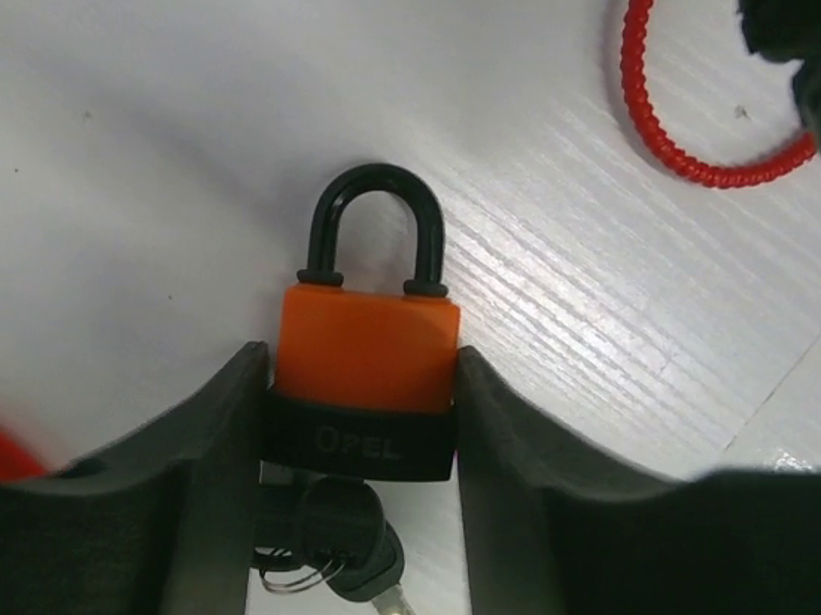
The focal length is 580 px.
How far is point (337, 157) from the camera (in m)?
0.143
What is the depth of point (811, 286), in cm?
15.1
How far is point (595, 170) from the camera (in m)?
0.145
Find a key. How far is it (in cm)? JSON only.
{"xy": [374, 582], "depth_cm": 14.7}
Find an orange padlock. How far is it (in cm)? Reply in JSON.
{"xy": [361, 407], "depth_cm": 12.8}
